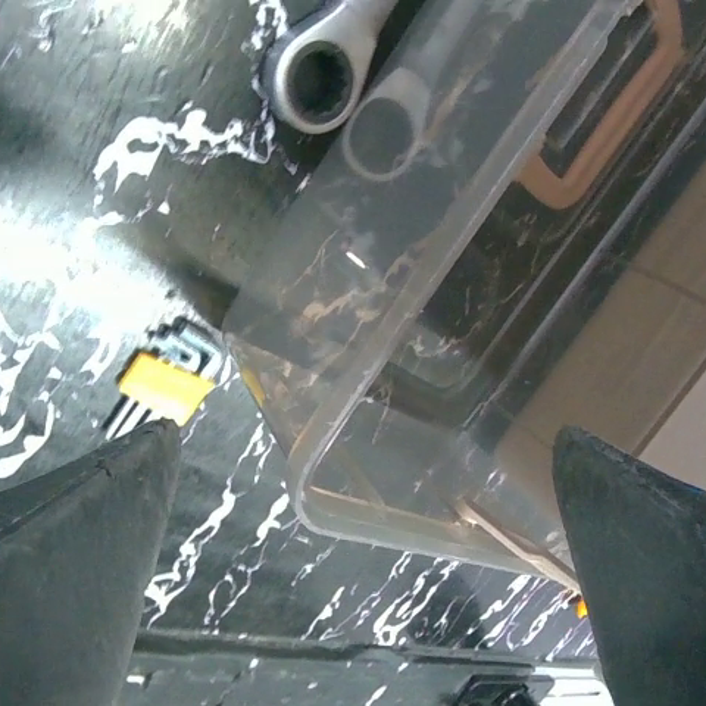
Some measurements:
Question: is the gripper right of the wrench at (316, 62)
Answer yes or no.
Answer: Yes

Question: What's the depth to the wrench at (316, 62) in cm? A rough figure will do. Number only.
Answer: 23

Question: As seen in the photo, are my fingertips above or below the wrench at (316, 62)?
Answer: Below

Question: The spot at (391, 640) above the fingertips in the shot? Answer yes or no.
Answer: No

